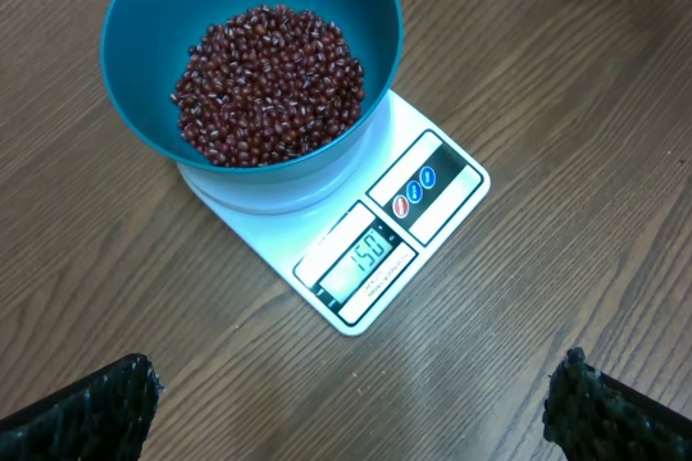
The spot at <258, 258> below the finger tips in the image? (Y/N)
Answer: N.
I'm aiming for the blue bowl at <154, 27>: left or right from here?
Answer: Pretty sure it's left.
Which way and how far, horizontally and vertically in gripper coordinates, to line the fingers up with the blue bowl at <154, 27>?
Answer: Go 13.3 cm left and 7.4 cm up.
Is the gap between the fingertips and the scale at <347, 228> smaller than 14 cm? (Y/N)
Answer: N
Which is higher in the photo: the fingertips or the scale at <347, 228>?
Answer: In the photo, the scale at <347, 228> appears higher than the fingertips.
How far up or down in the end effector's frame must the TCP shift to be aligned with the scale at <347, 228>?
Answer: It's 5.0 cm down.
